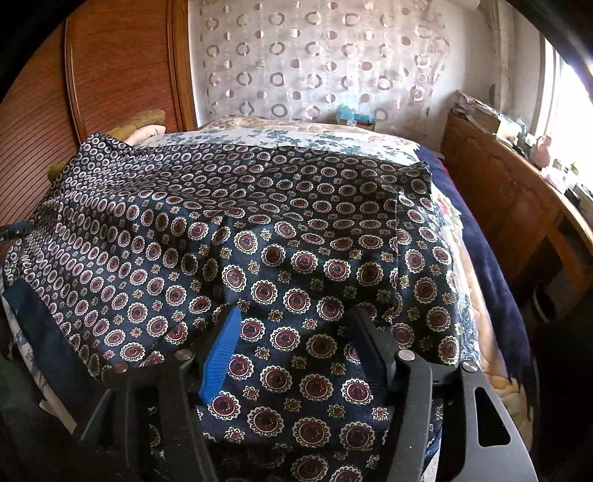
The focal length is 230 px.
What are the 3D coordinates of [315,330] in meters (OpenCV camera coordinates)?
(0.013, 0.041, 0.128)

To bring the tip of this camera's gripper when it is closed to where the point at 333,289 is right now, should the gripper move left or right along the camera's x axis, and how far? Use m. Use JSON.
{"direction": "right", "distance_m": 0.023}

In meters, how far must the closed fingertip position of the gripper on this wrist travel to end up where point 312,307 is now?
0.014

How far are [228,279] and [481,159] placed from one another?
1.780 metres

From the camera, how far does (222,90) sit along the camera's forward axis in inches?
68.03

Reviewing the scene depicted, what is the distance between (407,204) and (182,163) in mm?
268

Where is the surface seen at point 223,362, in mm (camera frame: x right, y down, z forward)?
(-27, 41, 82)

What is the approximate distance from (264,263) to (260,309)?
2.9 cm

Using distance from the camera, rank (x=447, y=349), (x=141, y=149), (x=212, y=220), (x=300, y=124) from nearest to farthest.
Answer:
(x=447, y=349), (x=212, y=220), (x=141, y=149), (x=300, y=124)

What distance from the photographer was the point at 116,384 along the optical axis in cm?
5.2

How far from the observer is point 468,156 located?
1272mm

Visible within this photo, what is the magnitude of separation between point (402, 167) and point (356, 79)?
6.281 ft

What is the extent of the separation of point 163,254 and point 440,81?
2286mm

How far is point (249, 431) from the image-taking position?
90 mm

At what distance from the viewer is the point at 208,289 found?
146 mm

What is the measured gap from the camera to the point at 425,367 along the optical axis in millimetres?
64

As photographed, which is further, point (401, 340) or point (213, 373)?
point (401, 340)

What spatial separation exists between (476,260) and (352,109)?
66.46 inches

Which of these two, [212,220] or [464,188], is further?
[464,188]

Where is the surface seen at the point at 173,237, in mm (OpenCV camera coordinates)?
(-91, -14, 163)

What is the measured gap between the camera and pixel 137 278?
0.153m

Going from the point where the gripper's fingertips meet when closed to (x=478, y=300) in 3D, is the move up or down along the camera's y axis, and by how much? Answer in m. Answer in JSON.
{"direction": "down", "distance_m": 0.080}

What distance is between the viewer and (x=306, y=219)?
0.176m

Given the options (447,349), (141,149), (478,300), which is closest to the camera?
(447,349)

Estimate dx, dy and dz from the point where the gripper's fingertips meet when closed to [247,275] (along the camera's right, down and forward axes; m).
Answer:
(-0.029, -0.025, 0.014)

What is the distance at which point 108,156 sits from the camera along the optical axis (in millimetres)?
310
